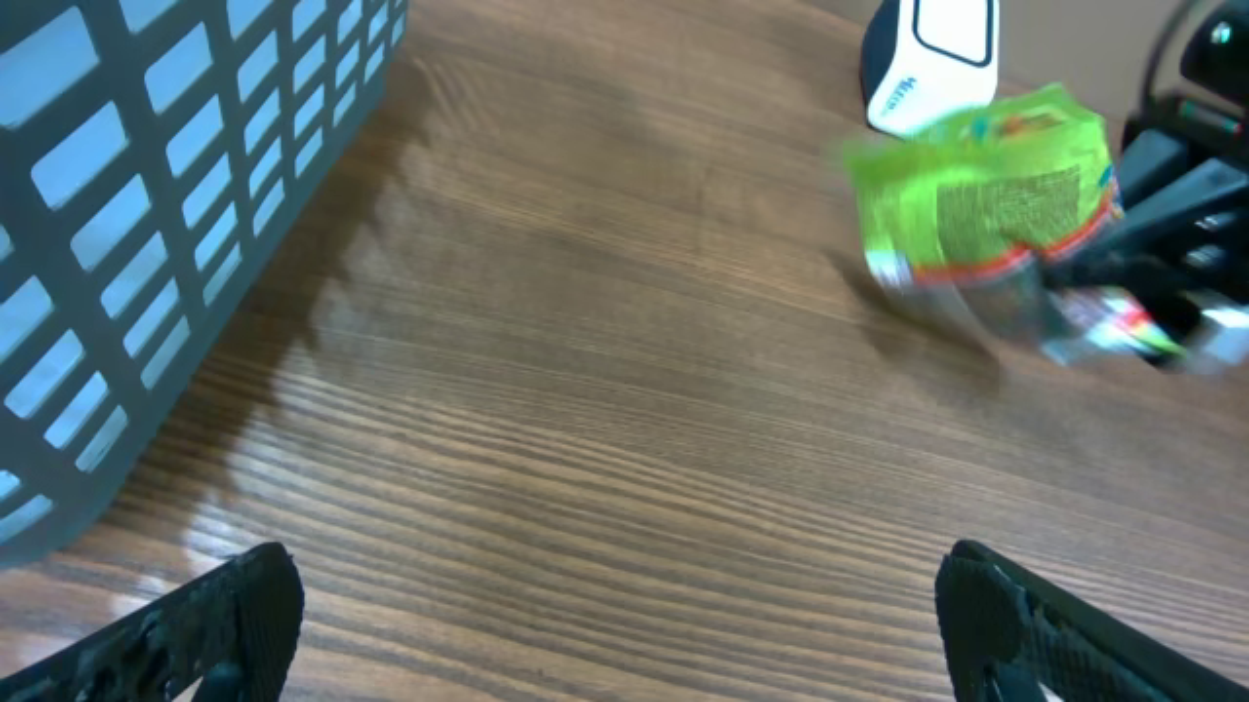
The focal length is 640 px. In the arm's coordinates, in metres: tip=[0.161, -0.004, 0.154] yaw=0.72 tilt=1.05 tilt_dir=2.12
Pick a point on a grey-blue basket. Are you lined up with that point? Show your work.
Grey-blue basket: pixel (188, 104)
Going straight down, the gripper lands at: (494, 682)
Offset right in the picture: about -0.112 m
Offset up in the picture: about 0.127 m
Picture right, in the arm's axes = (cos(yaw), sin(yaw)) = (cos(0.72), sin(0.72)) = (0.752, 0.659)
Picture up, in the arm's axes = (-sin(yaw), cos(yaw)) = (-0.659, 0.752)
Move = offset right * picture right + offset up * picture up = -0.112 * (0.752, 0.659) + 0.127 * (-0.659, 0.752) = (-0.168, 0.022) m
Goal = tip + move = (0.161, -0.004) + (-0.168, 0.022) = (-0.007, 0.018) m
Length of the move = sqrt((-0.168)^2 + 0.022^2) = 0.169 m
Lined up (within 0.02 m)? 0.169 >= 0.02, so no
